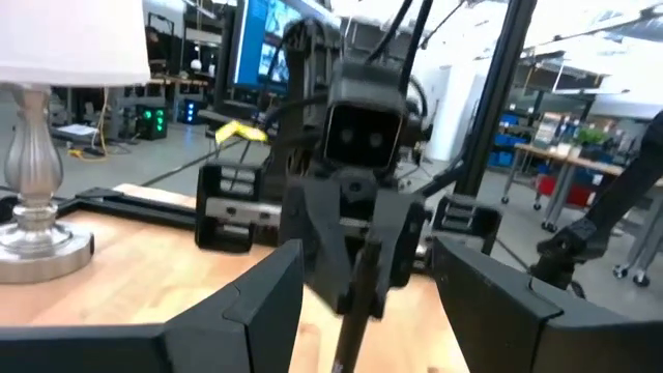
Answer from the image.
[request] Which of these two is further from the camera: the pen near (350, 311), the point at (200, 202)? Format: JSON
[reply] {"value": "point at (200, 202)"}
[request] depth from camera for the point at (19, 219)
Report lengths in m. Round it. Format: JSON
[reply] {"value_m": 0.4}
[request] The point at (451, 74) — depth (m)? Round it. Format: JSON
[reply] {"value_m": 5.5}
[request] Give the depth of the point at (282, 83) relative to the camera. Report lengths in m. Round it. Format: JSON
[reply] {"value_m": 1.4}
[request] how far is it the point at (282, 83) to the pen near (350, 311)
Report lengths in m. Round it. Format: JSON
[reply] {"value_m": 1.3}
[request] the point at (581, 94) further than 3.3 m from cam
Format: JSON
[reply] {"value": true}
